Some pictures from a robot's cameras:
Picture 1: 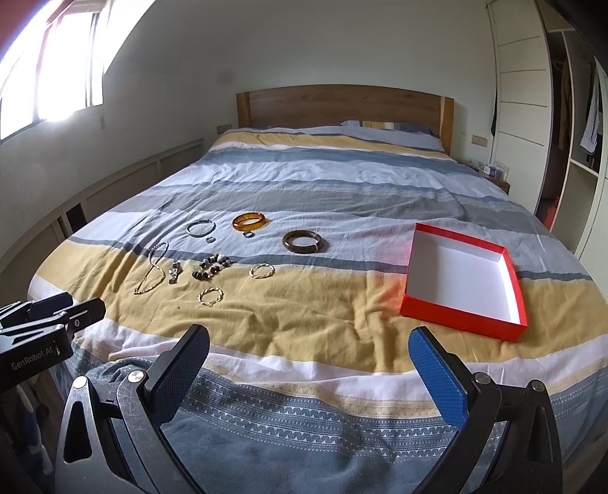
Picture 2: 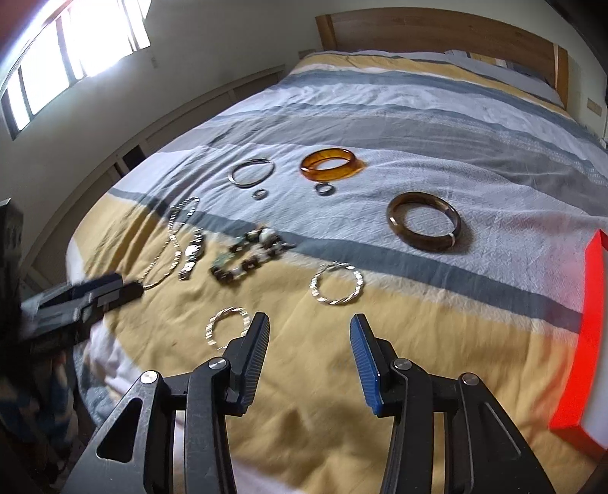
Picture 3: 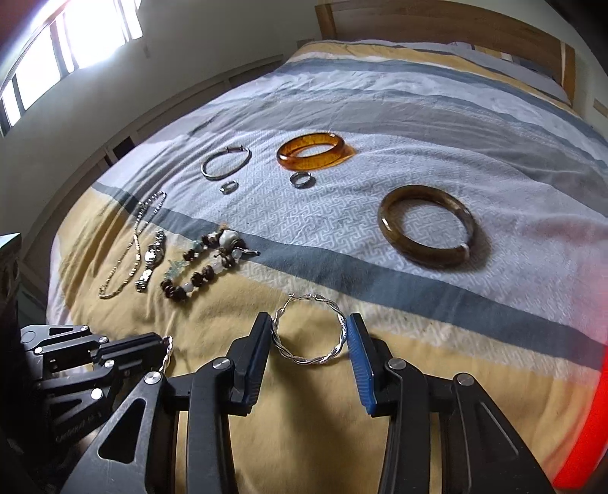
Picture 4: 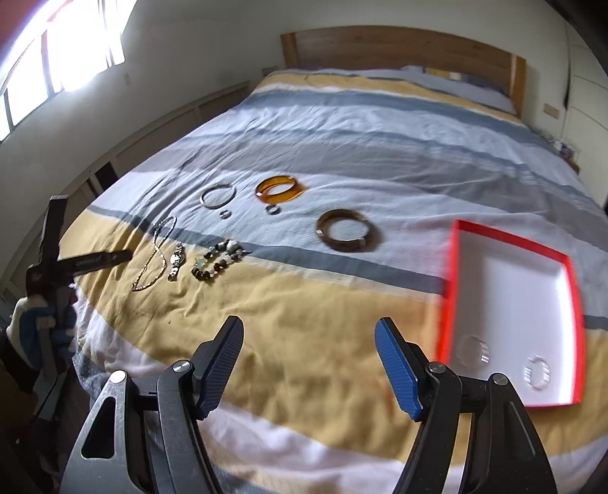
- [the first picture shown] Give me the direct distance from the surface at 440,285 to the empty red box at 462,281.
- roughly 4.8cm
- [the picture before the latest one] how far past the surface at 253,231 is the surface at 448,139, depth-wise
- roughly 3.5cm
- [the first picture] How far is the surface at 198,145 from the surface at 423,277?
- roughly 234.6cm
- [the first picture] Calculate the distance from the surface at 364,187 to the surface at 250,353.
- roughly 61.2cm
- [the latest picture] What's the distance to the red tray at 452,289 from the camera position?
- roughly 19.7cm
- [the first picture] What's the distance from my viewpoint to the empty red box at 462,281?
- roughly 33.8cm
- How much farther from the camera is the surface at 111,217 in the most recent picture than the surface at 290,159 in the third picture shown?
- 20.0cm
